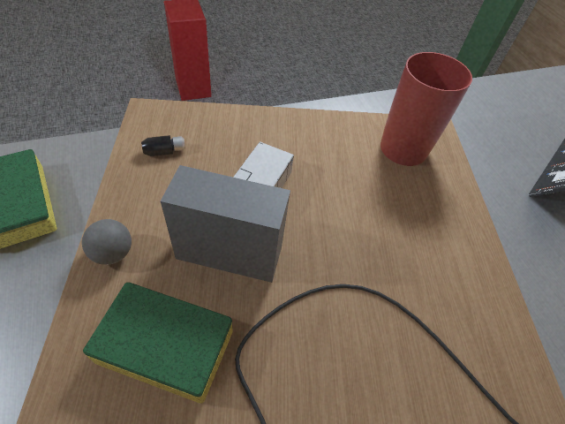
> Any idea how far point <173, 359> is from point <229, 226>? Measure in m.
Approx. 0.103 m
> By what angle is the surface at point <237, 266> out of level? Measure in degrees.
Approx. 90°
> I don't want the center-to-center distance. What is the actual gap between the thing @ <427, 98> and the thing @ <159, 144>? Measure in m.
Approx. 0.228 m
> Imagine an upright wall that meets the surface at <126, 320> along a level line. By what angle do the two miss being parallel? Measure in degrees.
Approx. 90°
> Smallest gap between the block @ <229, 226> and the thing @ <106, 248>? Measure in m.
Approx. 0.037 m
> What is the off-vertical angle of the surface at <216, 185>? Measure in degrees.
Approx. 90°
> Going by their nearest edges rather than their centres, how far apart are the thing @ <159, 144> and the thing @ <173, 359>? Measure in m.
Approx. 0.161 m
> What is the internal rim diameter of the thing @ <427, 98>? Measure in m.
Approx. 0.063 m
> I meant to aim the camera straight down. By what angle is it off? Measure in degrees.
Approx. 37°
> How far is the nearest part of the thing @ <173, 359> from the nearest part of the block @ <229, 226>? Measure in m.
Approx. 0.045 m
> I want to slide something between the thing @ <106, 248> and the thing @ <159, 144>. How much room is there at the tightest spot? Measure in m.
Approx. 0.100 m
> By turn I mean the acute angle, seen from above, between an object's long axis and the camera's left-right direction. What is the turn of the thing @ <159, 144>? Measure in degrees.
Approx. 15°
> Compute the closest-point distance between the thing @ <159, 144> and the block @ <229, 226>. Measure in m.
Approx. 0.095 m
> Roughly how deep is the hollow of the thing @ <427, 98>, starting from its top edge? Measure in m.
Approx. 0.102 m
